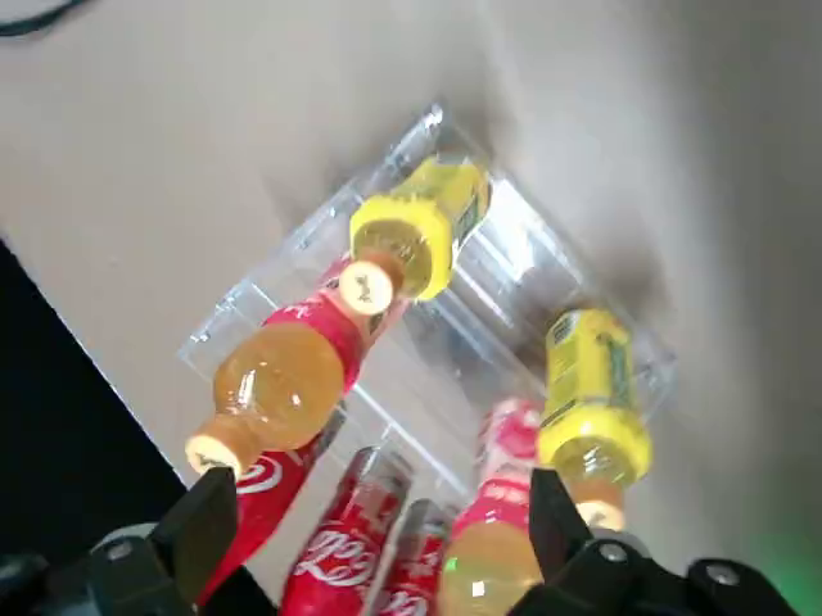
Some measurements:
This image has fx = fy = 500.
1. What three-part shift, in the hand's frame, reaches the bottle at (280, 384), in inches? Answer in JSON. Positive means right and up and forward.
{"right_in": -2.4, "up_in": 0.1, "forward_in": 3.9}
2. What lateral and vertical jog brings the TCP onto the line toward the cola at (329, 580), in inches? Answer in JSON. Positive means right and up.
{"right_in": -1.7, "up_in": -4.9}
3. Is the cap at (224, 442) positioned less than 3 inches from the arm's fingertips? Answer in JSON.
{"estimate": false}
